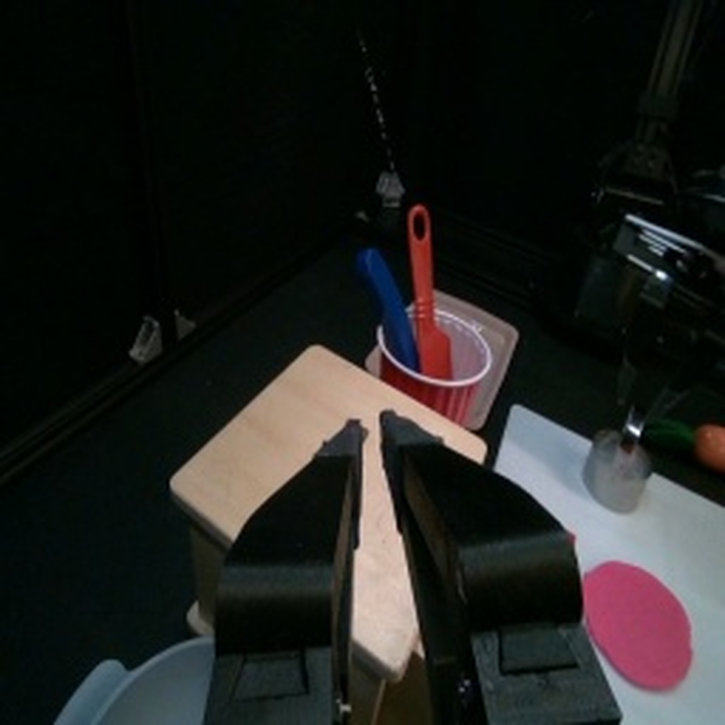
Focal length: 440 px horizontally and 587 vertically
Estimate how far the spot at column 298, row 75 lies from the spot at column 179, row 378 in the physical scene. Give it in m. They're about 0.36m apart.
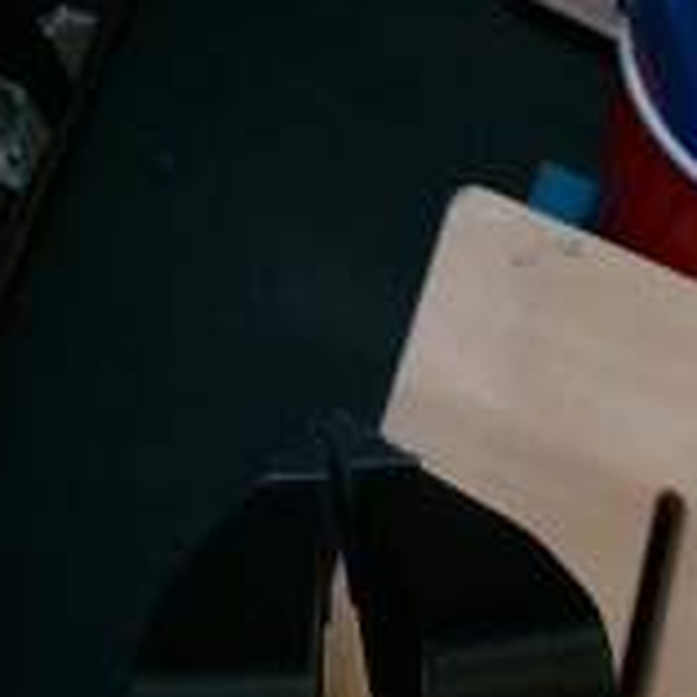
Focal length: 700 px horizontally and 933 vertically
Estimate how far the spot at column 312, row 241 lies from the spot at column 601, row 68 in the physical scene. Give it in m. They're about 0.18m apart.
